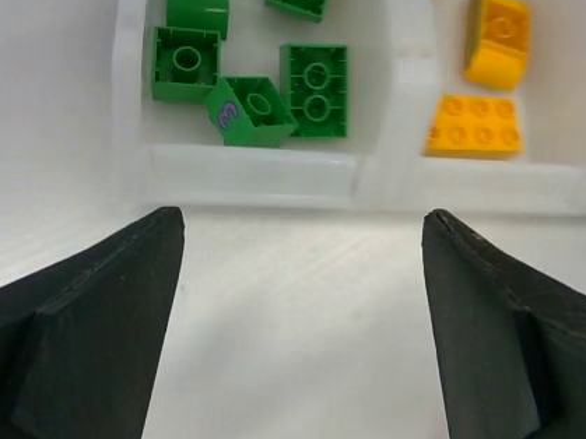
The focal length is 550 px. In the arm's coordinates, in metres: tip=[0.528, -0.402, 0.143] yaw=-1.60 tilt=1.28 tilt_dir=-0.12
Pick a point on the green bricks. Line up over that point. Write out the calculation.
Green bricks: at (251, 115)
Going straight down, the gripper lands at: (233, 287)
Gap right in the image ~ -0.001 m
Gap up in the image ~ 0.073 m
Image right, in the arm's axes = (cos(yaw), sin(yaw)) = (cos(-1.60), sin(-1.60)) = (-0.029, -1.000)
Image up, in the arm's axes = (-sin(yaw), cos(yaw)) = (1.000, -0.029)
Move = gap right * image right + gap up * image up = -0.001 * (-0.029, -1.000) + 0.073 * (1.000, -0.029) = (0.073, -0.001) m
New position = tip + move = (0.528, -0.402) + (0.073, -0.001) = (0.601, -0.403) m
Distance to move = sqrt(0.073**2 + (-0.001)**2) = 0.073 m
Lined up before moving (within 0.02 m)? 0.073 >= 0.02, so no
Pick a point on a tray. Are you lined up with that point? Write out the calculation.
Tray: at (253, 182)
Going straight down, the gripper lands at: (233, 287)
Gap right in the image ~ 0.001 m
Gap up in the image ~ 0.038 m
Image right, in the arm's axes = (cos(yaw), sin(yaw)) = (cos(-1.60), sin(-1.60)) = (-0.029, -1.000)
Image up, in the arm's axes = (-sin(yaw), cos(yaw)) = (1.000, -0.029)
Move = gap right * image right + gap up * image up = 0.001 * (-0.029, -1.000) + 0.038 * (1.000, -0.029) = (0.038, -0.002) m
New position = tip + move = (0.528, -0.402) + (0.038, -0.002) = (0.566, -0.404) m
Distance to move = sqrt(0.038**2 + (-0.002)**2) = 0.038 m
Lined up (within 0.02 m)? 0.038 >= 0.02, so no
